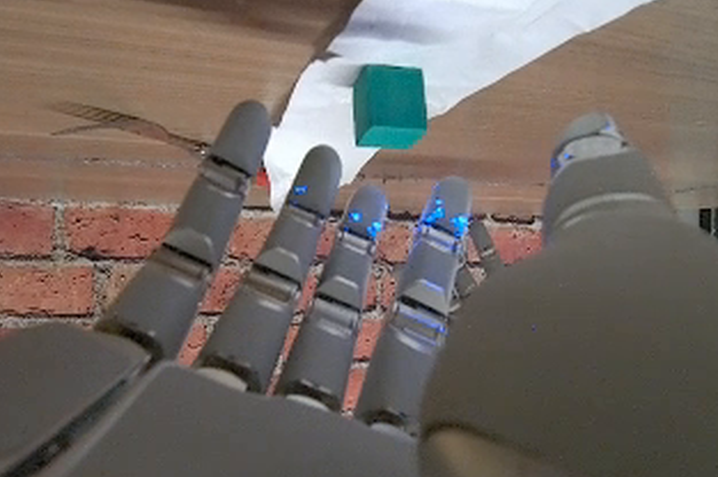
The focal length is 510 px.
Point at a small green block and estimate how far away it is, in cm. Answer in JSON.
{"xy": [388, 102], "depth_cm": 21.6}
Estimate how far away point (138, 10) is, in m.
0.172
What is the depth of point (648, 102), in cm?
26.9
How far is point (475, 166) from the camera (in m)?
0.437
